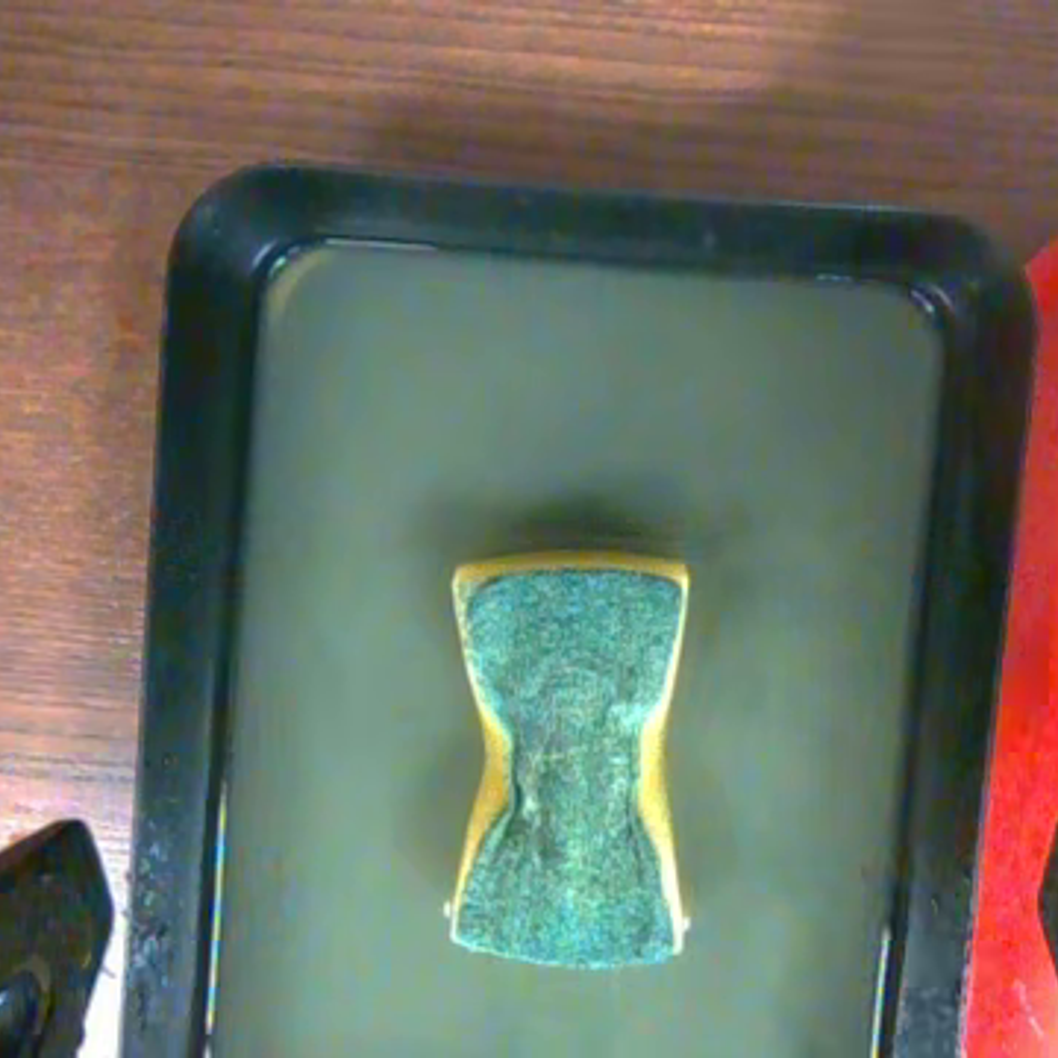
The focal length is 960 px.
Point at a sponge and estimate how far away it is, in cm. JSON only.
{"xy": [568, 615], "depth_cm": 21.9}
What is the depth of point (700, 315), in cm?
24.1
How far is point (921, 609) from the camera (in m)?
0.24
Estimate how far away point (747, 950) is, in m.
0.24
